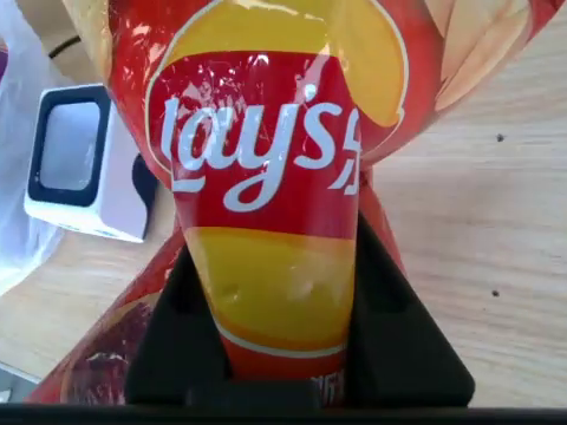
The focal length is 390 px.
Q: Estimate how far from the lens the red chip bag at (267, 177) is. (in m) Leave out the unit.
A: 0.063
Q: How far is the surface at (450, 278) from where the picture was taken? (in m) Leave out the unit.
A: 0.216
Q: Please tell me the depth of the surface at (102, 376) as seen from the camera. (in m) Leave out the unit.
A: 0.099
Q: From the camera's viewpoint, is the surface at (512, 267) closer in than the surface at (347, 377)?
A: nope
